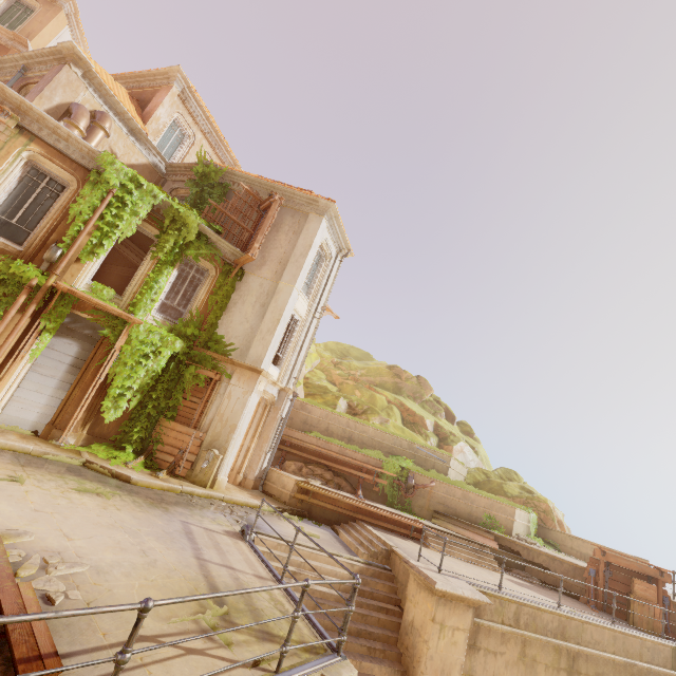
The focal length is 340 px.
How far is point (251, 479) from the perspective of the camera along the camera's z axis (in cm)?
1438

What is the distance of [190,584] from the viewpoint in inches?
212

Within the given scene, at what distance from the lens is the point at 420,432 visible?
2648 cm

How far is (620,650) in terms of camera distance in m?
9.91

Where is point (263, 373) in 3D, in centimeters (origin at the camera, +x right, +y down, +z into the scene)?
(-292, 139, 1327)

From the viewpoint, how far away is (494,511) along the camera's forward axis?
55.0 ft

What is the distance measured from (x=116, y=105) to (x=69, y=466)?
570 inches

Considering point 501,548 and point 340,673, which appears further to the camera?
point 501,548

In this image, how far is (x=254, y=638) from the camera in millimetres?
4566

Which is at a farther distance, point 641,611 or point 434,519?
point 434,519

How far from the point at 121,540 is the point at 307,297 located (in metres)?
12.4

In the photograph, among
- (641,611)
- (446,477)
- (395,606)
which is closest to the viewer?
(395,606)

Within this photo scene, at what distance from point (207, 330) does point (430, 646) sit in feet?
39.5

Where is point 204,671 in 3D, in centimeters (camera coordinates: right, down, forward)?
(-146, 363, 369)

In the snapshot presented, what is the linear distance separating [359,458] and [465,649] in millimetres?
9498

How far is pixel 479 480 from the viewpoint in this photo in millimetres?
22953

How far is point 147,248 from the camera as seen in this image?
1608 centimetres

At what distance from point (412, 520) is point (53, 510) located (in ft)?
40.4

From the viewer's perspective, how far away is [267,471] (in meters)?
14.7

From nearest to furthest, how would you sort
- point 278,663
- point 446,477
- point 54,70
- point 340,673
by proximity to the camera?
point 278,663 < point 340,673 < point 54,70 < point 446,477

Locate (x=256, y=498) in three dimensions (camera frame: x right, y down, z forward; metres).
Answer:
(-3.14, 6.14, 12.98)

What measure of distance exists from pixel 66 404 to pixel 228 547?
7.73 m

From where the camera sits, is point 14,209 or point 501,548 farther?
point 501,548
